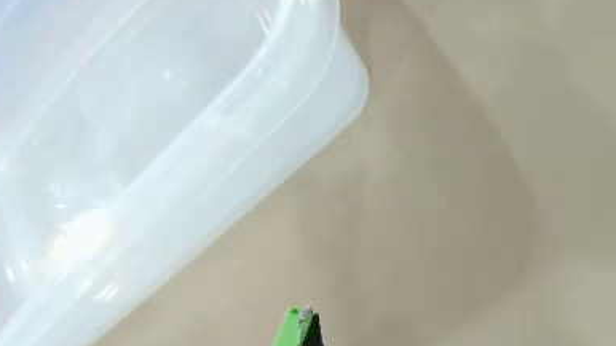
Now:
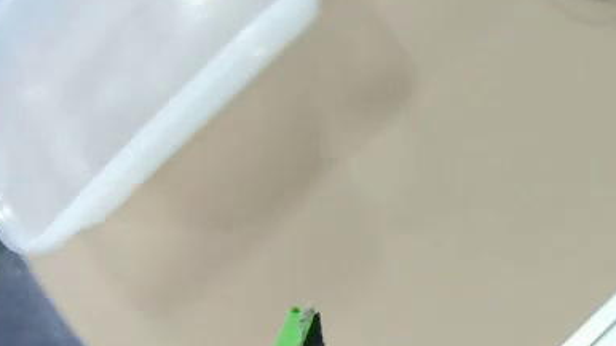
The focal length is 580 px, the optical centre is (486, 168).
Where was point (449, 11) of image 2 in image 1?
[608, 117]
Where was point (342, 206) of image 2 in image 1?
out of view
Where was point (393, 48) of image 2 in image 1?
[497, 180]
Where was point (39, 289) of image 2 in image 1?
hidden
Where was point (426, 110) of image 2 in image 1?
[548, 306]
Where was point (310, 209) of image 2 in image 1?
out of view
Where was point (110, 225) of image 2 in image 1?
out of view
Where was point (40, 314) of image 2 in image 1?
out of view
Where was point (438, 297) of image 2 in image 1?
out of view
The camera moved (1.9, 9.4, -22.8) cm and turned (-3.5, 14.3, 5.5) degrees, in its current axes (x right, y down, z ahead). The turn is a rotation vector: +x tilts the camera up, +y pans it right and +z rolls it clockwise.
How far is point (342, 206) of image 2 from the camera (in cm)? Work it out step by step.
Same point in image 1: out of view, so can't triangulate
Depth by eye ≈ 47.4 cm
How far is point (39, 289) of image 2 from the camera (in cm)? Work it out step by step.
Same point in image 1: hidden, so can't triangulate
Depth by eye ≈ 124.6 cm
